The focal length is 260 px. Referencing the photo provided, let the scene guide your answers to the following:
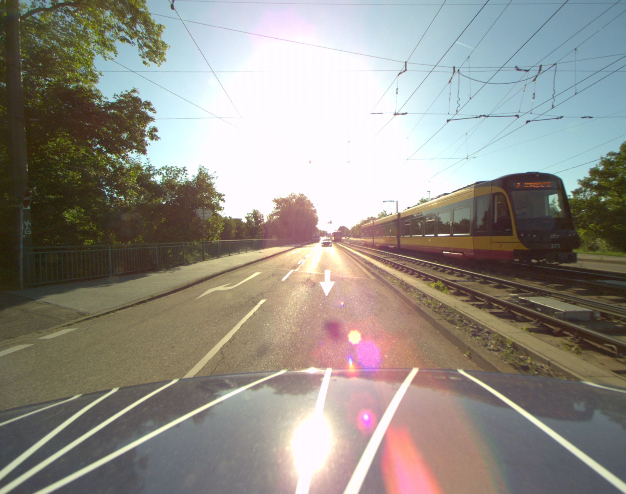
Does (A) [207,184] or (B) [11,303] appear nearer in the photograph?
(B) [11,303]

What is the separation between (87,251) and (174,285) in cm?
572

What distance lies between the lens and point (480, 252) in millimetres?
9458

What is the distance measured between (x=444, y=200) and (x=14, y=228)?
17.1 m

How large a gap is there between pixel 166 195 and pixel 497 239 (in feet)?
66.2

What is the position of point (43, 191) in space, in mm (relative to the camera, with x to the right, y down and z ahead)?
(-11172, -2347, 11396)

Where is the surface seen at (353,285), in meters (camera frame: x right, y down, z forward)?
(1.43, 1.30, 8.63)

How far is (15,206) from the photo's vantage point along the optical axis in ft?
28.9

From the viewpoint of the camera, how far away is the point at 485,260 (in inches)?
362

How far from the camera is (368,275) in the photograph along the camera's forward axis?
34.0ft

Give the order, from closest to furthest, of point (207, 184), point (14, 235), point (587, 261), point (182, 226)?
point (587, 261) < point (14, 235) < point (182, 226) < point (207, 184)

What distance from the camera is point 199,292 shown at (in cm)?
865

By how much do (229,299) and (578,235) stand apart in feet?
33.7

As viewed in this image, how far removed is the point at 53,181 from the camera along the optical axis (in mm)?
12788

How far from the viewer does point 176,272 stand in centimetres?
1318

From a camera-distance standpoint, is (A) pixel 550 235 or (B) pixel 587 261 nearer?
(B) pixel 587 261

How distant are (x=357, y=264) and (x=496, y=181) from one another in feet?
25.4

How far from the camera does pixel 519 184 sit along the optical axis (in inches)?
297

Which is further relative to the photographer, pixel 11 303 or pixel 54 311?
pixel 11 303

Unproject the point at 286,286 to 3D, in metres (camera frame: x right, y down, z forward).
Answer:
(-0.88, 1.37, 8.98)

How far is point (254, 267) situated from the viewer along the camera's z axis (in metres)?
15.3

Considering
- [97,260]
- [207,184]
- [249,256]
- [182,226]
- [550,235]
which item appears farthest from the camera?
[249,256]

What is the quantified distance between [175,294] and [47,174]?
743cm
